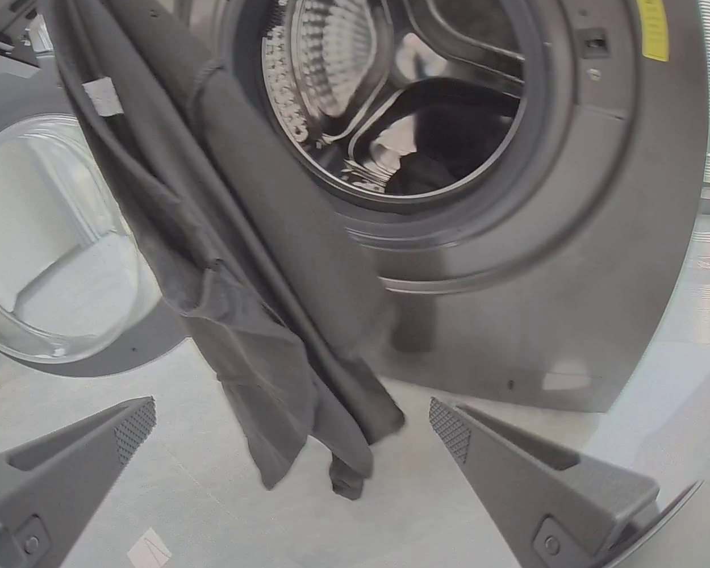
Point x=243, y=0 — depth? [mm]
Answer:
186 mm.
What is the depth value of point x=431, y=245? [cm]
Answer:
Looks like 31.3 cm.
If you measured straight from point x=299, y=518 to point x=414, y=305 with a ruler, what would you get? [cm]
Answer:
That's roughly 35.7 cm.
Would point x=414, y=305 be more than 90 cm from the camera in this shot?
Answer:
no
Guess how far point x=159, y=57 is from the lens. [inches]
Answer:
I'd say 3.7 in.
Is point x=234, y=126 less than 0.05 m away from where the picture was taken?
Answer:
no
